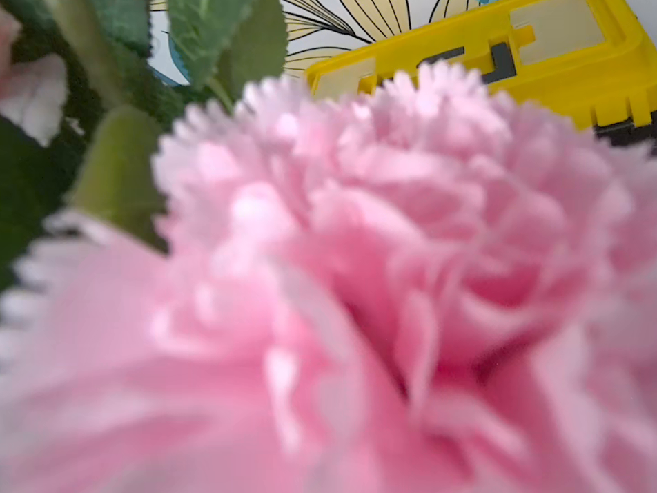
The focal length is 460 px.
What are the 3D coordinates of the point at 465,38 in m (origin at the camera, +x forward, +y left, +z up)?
(0.426, -0.136, 0.193)

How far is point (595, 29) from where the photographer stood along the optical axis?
13.67 inches

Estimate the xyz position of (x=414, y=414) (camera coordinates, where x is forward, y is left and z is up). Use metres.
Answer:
(0.059, -0.011, -0.019)

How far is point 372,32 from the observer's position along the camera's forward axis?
55.5 cm

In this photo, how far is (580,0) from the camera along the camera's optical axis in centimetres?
37.8

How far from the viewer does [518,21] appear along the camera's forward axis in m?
0.40

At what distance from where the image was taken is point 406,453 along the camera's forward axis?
57mm

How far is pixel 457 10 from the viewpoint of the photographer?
19.45 inches

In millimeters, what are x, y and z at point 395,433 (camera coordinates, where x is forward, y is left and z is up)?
(58, -8, -20)

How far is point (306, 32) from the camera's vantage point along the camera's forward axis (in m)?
0.59

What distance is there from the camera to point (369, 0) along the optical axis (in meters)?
0.52

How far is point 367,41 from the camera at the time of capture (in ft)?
1.86
